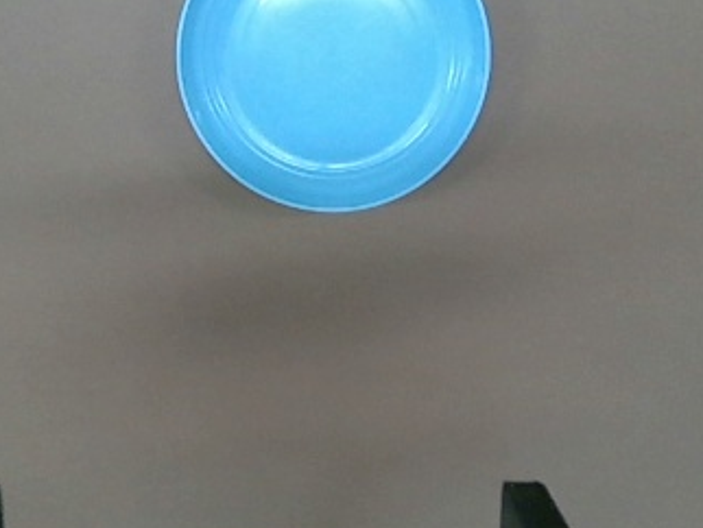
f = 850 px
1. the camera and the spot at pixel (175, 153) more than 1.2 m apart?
no
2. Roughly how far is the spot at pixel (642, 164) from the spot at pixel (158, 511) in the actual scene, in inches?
roughly 17 in
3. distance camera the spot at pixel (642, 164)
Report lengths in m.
It's roughly 0.58 m from the lens.
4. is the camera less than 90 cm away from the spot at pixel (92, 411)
yes
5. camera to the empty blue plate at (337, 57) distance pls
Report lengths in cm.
I'd estimate 54 cm.
